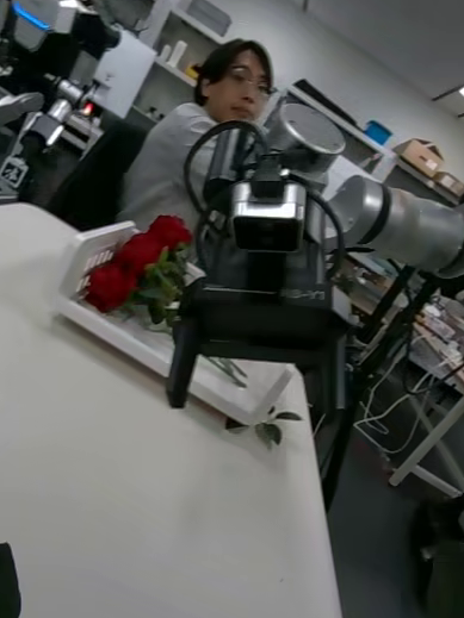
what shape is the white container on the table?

shallow rectangular tray

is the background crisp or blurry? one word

Blurry

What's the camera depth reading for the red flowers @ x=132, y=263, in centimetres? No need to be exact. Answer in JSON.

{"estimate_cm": 76}

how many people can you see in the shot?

There is one person in view.

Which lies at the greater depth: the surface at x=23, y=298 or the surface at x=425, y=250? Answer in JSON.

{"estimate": "surface at x=23, y=298"}

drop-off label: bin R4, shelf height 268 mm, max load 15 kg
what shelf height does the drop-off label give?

268 mm

